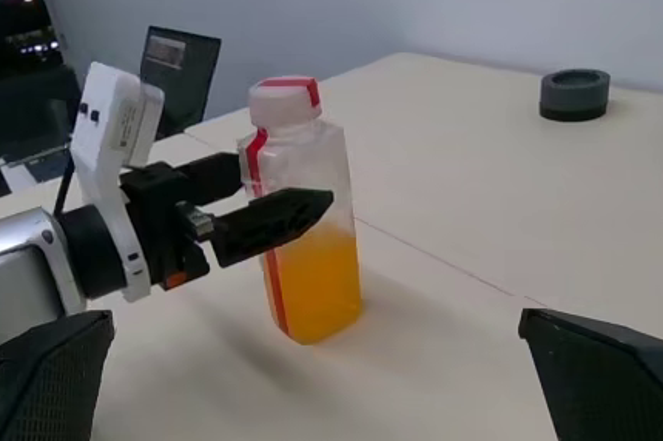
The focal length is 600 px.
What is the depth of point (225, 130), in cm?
75.4
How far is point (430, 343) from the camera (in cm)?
35.0
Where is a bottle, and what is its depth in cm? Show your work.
Pixel: (296, 148)
Endpoints: (282, 77), (320, 340)
Size in pixels = sqrt((320 - 282)^2 + (340 - 77)^2) = 266 px
True size: about 15.6 cm
Depth = focal length * true size / size in pixels = 600 * 15.6 / 266 = 35.2 cm
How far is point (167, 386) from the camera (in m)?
0.357
